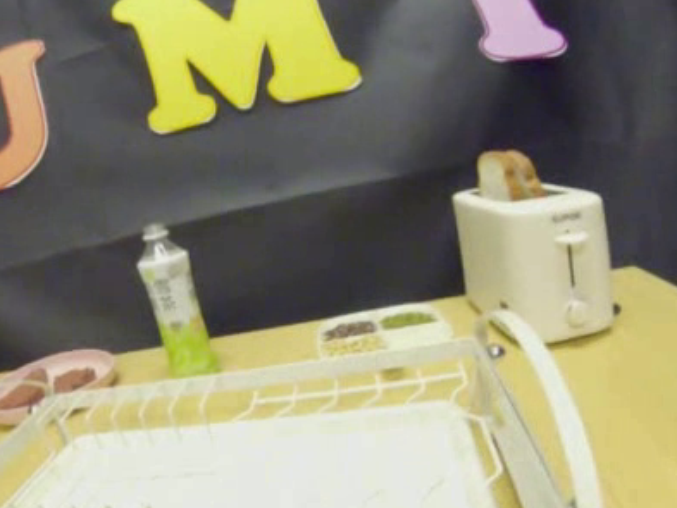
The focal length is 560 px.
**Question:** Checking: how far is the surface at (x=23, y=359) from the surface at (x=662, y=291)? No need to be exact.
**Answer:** About 109 centimeters.

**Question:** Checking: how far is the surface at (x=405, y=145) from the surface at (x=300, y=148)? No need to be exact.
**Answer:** About 17 centimeters.

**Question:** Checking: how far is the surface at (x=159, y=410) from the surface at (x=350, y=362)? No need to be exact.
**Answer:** About 22 centimeters.

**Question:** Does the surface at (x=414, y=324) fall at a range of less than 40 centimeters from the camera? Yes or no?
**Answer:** No.

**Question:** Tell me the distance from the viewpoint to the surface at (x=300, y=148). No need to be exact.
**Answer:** About 87 centimeters.

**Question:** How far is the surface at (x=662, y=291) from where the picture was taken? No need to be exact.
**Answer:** About 76 centimeters.

